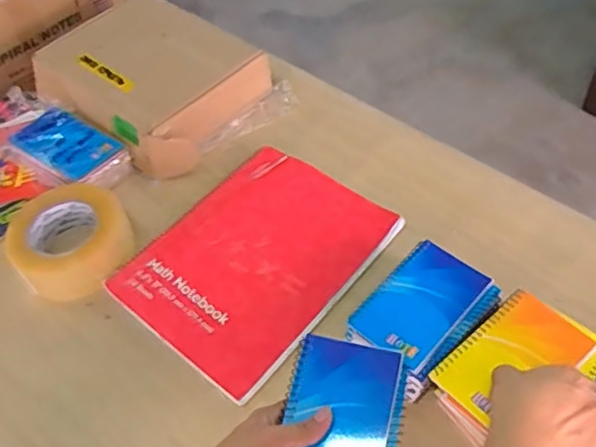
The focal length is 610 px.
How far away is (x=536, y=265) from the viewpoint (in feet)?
2.236

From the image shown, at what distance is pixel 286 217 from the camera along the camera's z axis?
2.402ft

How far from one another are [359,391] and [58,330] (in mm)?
371

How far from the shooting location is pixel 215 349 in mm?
634

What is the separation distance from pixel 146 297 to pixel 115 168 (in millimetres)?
208

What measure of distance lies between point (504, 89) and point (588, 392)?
210.9 cm

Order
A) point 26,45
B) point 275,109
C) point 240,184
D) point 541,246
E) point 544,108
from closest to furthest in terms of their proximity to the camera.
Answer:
point 541,246 → point 240,184 → point 275,109 → point 26,45 → point 544,108

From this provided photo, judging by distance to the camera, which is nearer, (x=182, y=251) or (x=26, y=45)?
(x=182, y=251)

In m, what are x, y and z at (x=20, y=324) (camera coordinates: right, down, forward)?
(-0.312, 0.113, 0.691)

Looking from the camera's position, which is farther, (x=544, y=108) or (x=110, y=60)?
(x=544, y=108)

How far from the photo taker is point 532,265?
68.3 centimetres

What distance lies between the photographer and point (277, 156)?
0.796m

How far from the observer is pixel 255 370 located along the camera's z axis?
61.4 cm

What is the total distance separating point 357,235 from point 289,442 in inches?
11.99

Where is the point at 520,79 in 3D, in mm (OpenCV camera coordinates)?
(851, -553, 2354)

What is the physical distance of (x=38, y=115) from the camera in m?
0.878

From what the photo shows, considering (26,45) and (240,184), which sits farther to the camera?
(26,45)

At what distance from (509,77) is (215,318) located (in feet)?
6.731

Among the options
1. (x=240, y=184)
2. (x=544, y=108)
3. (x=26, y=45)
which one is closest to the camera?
(x=240, y=184)

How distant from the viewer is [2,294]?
70.9 cm

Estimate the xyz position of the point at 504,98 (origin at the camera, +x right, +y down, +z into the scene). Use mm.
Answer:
(802, -483, 2382)

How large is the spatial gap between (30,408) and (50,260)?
162mm

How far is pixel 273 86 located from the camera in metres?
0.886
